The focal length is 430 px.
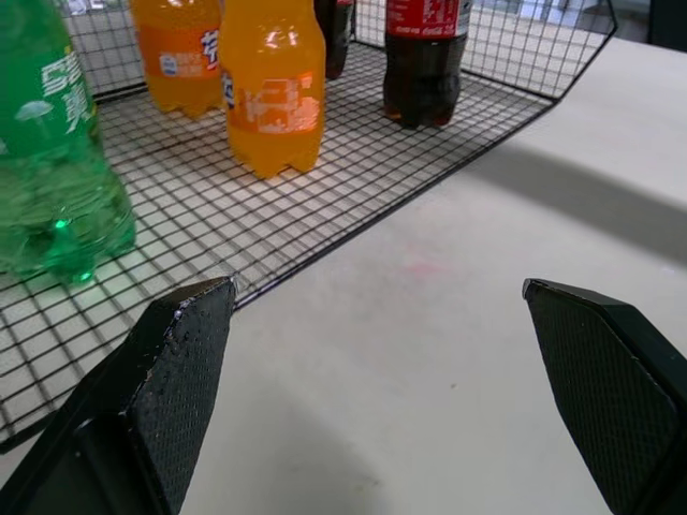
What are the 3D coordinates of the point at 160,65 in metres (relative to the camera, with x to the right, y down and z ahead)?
(-0.131, -0.139, 0.303)

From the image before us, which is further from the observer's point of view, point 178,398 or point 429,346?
point 429,346

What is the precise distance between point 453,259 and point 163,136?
0.743ft

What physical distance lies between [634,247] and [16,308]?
1.021ft

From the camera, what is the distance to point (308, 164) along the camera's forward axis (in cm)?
27.7

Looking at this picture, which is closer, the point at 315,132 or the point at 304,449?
the point at 304,449

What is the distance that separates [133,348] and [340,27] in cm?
37.4

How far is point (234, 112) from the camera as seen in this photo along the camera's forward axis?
9.71 inches

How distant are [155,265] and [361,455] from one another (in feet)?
0.45

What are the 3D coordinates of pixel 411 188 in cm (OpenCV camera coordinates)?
(4.3, -4.5, 26.9)

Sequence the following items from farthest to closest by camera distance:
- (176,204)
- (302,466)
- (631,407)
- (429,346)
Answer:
1. (176,204)
2. (429,346)
3. (302,466)
4. (631,407)

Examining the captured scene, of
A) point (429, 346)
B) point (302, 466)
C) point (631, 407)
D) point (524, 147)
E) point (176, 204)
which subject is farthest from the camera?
point (524, 147)

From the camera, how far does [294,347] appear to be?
176 millimetres

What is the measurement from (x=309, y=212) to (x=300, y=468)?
0.14 m

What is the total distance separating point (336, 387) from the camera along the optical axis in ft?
0.54

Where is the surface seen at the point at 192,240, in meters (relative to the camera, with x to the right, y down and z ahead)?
(-0.080, -0.010, 0.225)

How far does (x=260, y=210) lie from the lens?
0.25m

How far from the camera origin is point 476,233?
0.24 meters

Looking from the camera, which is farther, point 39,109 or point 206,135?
point 206,135

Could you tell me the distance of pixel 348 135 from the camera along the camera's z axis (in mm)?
321

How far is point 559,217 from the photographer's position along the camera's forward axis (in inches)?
9.88

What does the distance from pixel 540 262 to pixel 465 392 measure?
0.309ft

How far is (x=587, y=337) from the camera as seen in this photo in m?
0.08
